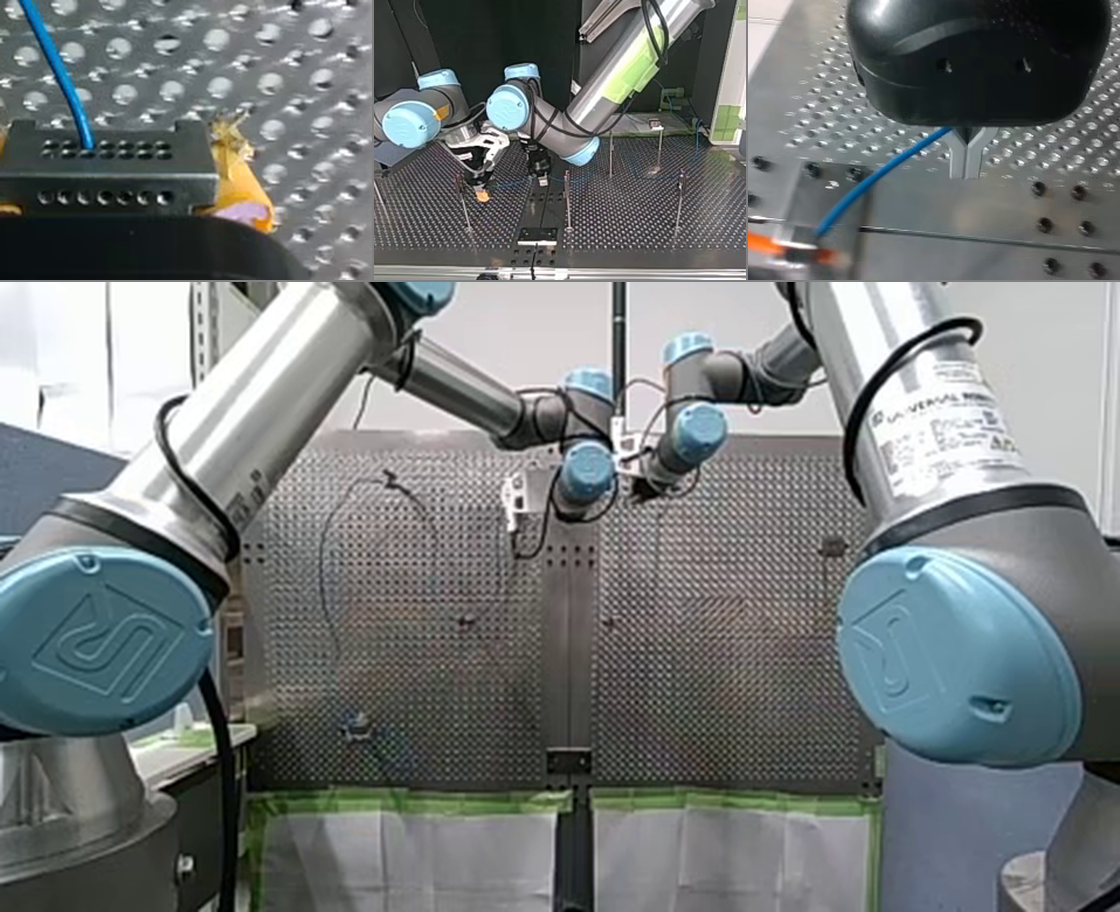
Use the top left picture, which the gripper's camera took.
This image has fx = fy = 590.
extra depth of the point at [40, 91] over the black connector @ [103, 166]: 15 cm
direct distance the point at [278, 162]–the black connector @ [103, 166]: 18 cm
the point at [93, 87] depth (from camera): 27 cm
